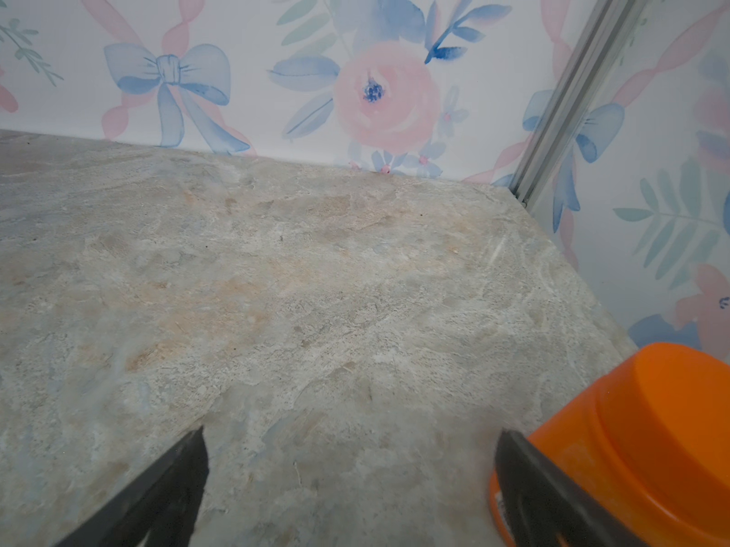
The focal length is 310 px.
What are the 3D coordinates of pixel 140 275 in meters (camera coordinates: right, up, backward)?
(-0.175, -0.001, -0.233)

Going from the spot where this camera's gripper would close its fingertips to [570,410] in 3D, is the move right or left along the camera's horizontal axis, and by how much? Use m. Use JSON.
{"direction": "right", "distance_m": 0.087}

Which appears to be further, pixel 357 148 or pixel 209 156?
pixel 357 148

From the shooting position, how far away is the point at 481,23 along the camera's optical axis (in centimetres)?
37.2

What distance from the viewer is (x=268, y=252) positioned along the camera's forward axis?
10.88 inches

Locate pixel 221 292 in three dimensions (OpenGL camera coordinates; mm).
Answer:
(-112, -14, -234)

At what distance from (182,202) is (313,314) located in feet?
0.63

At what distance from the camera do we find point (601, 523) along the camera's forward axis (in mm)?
65

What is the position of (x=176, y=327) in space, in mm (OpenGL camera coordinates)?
(-129, -35, -205)

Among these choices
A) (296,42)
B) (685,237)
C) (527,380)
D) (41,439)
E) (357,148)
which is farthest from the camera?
(357,148)

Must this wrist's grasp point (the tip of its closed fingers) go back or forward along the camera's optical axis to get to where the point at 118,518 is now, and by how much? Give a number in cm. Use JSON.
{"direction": "back", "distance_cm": 3.7}

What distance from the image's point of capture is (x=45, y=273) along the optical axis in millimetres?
219

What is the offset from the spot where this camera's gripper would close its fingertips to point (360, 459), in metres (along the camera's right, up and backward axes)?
(0.002, -0.046, -0.076)

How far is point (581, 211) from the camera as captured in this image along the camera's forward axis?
41.0 centimetres

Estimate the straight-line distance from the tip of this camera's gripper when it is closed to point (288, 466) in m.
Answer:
0.09

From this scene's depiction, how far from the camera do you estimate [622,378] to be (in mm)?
107

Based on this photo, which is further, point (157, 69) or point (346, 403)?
point (157, 69)

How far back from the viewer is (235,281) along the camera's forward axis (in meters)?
0.25

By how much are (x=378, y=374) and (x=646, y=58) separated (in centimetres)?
42.4

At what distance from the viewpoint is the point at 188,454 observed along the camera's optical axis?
3.00 inches

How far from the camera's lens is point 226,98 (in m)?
0.39

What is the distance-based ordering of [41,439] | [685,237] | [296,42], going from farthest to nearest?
[296,42] > [685,237] > [41,439]

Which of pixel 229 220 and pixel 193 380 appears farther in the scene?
pixel 229 220

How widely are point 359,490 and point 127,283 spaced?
213mm

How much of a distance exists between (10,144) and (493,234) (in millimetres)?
558

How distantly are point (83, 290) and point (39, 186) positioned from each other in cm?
16.7

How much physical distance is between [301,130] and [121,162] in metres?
0.22
